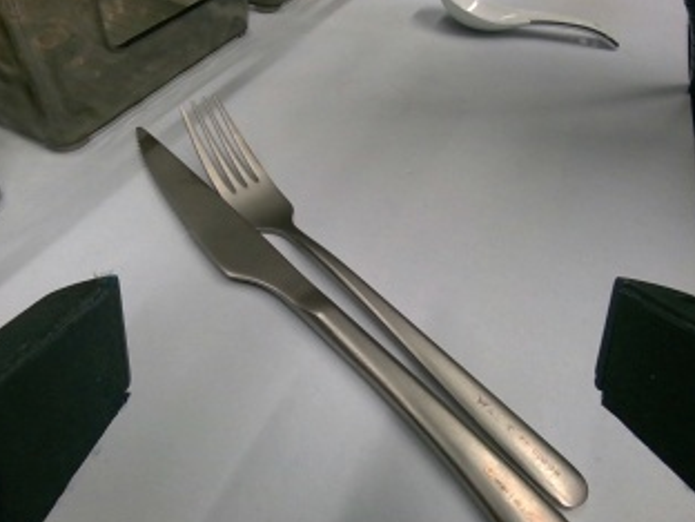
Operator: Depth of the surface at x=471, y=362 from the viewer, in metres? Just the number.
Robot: 0.168
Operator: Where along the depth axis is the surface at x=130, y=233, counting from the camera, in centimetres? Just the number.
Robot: 18.0
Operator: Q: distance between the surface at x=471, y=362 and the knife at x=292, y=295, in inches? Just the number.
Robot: 2.6
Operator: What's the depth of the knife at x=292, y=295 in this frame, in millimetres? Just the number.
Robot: 168
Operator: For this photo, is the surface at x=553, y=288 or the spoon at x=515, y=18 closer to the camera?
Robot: surface at x=553, y=288
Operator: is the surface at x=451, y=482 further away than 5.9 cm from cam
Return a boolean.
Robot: True
